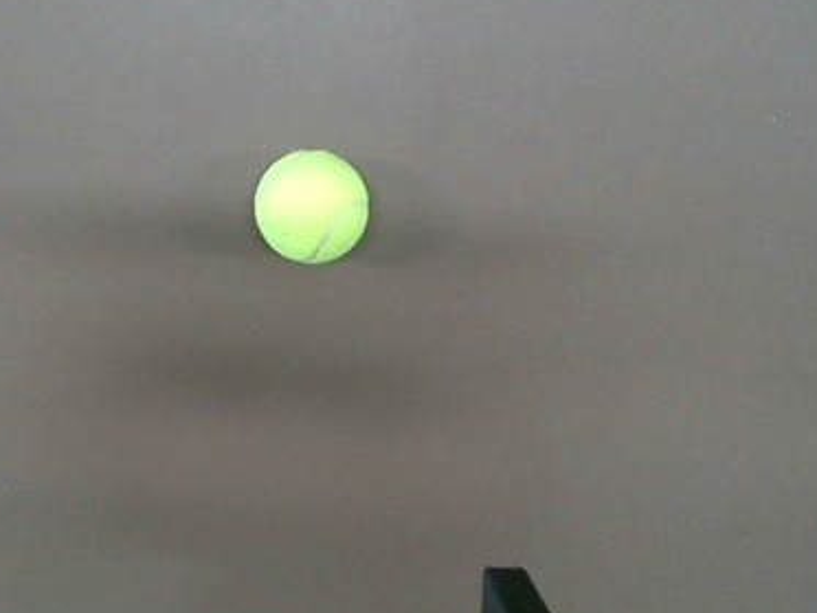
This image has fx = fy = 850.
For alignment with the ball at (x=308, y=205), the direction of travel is right.
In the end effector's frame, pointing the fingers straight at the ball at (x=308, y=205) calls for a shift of 0.021 m right and 0.065 m up.
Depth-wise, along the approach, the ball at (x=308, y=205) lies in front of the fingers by 0.318 m.
